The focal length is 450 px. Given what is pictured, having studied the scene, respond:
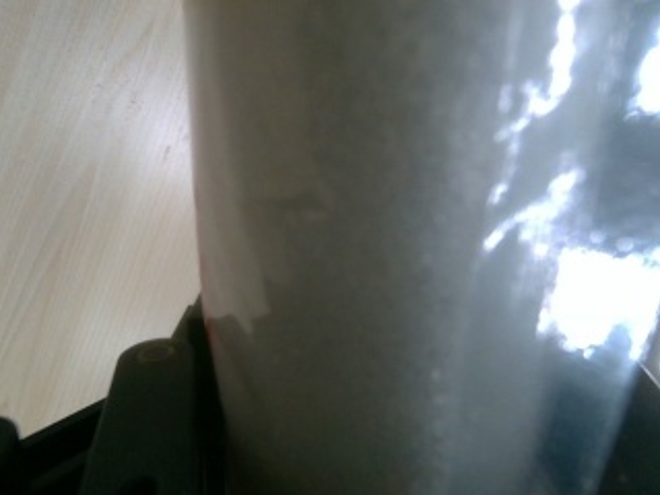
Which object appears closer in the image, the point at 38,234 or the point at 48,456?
the point at 48,456

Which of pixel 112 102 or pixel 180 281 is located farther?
pixel 180 281

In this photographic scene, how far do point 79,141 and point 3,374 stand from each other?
136 millimetres

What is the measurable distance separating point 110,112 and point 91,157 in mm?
27

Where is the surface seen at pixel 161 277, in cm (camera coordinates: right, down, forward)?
(-14.5, 2.6, 38.0)

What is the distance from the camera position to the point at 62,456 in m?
0.06

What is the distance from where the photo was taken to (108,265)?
0.30 meters

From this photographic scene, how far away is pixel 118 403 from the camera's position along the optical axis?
0.197ft

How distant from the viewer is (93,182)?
0.823ft

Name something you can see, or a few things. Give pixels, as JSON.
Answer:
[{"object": "bag", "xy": [407, 229]}]

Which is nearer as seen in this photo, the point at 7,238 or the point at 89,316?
the point at 7,238

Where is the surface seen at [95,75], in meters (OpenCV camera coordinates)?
(-0.119, -0.088, 0.221)

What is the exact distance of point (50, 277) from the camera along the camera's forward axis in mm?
246

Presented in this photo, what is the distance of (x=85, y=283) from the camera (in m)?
0.28

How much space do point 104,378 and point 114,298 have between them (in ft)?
0.26

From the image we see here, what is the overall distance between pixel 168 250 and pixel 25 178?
17.3 centimetres

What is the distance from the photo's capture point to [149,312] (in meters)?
0.38

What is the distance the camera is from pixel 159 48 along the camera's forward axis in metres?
0.26
